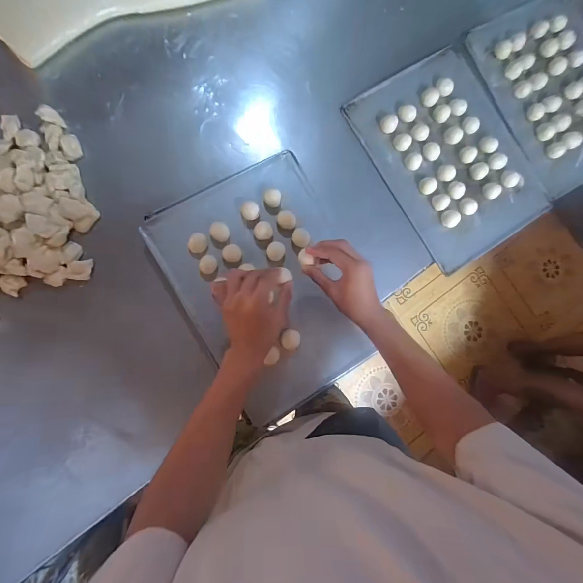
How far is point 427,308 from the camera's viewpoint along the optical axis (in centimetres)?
151.9

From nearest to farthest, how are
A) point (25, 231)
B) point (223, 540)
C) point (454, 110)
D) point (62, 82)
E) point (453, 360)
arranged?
point (223, 540), point (25, 231), point (62, 82), point (454, 110), point (453, 360)

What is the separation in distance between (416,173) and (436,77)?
23.4 cm

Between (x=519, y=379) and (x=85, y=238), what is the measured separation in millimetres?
1920

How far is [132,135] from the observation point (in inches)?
22.98

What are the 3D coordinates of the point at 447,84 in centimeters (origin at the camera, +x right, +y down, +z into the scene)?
(35.8, -47.4, 65.5)

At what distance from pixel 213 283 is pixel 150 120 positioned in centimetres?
37.3

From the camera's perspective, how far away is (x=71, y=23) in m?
0.590

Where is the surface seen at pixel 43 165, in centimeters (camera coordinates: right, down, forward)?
(-46.4, -23.4, 53.2)

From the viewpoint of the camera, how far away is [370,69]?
0.659m

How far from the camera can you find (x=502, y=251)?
158.9 cm

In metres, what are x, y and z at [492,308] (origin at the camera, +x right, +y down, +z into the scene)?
(1.186, 0.100, 1.685)

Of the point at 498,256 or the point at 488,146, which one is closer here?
the point at 488,146

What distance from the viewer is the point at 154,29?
0.613 metres

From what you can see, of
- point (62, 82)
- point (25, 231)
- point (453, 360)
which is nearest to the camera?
point (25, 231)

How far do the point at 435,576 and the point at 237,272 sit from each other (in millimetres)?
375

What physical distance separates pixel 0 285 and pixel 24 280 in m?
0.036

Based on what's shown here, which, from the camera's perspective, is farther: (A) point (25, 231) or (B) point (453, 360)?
(B) point (453, 360)

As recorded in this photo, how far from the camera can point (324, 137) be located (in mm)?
653

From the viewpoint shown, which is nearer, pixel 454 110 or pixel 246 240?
pixel 246 240

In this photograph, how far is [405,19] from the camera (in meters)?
0.702

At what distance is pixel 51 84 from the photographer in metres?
0.582

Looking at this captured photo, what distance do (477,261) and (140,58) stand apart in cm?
173.5
